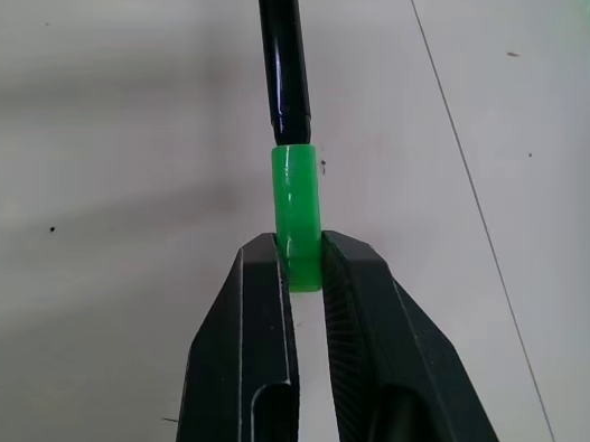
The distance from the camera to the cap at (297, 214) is 0.097 metres.
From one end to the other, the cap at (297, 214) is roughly 0.032 metres.
